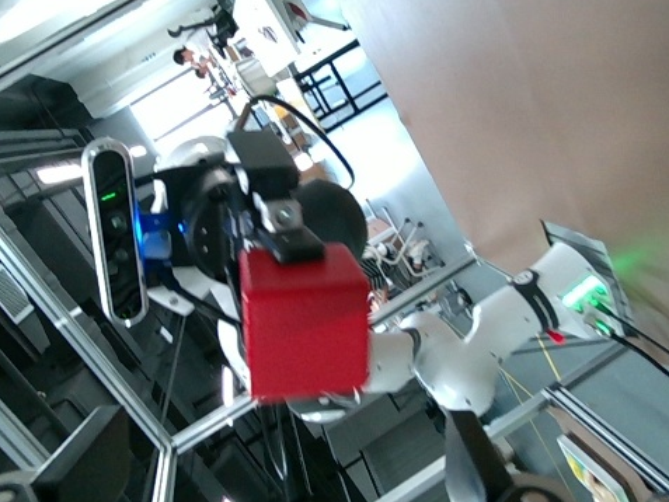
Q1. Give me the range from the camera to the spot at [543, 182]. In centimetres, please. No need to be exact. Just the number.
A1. 105

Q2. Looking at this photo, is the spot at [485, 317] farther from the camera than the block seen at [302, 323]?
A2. Yep

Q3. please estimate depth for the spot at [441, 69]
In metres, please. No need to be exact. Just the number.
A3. 1.17

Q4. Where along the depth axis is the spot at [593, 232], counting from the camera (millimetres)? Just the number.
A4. 981

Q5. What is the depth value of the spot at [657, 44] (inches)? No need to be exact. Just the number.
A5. 24

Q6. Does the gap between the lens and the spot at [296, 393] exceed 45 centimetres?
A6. Nope

